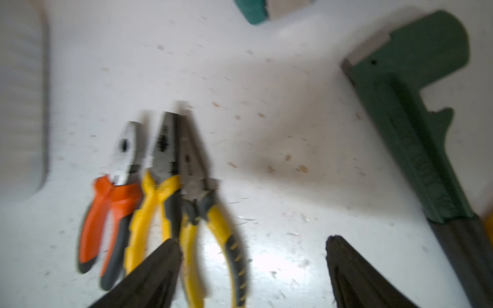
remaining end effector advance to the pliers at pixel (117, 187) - 0.07 metres
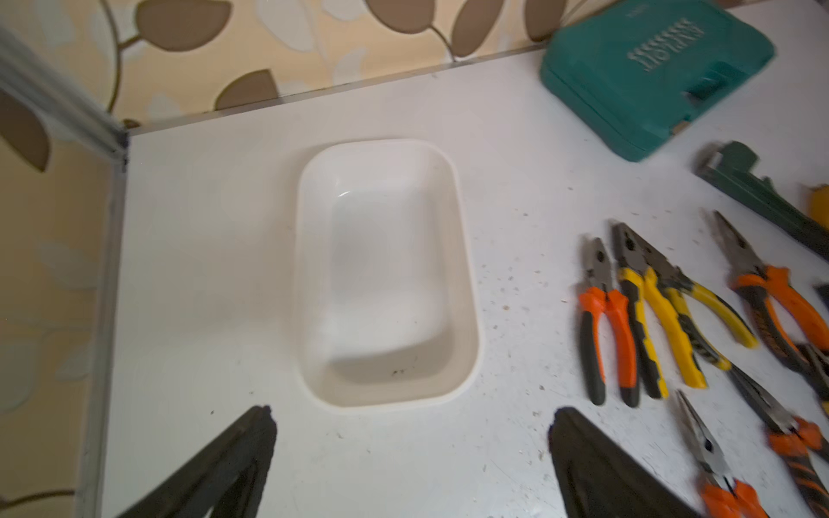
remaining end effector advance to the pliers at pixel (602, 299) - 0.19 metres
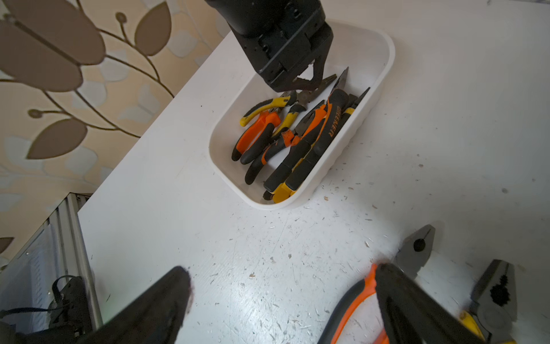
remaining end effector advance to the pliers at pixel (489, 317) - 0.03 metres
